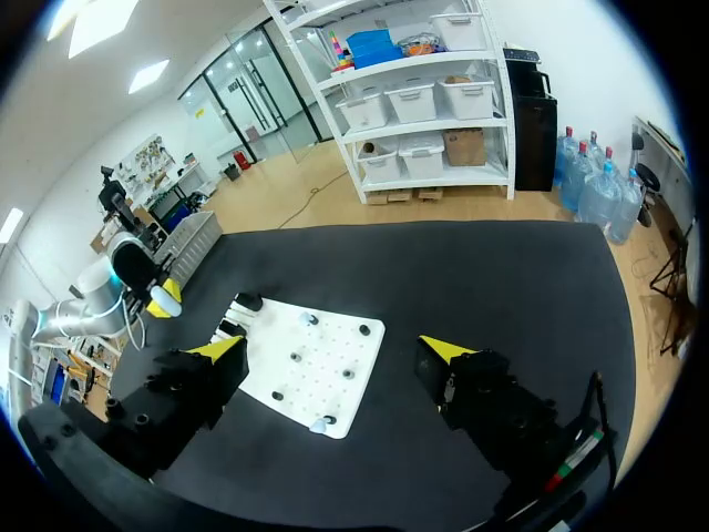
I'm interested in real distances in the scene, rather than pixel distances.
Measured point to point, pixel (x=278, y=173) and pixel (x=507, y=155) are 112 in apart.
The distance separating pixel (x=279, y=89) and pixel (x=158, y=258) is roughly 128 in.
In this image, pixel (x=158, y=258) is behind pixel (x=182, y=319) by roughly 7 in.
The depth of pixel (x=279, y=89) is 107 in.
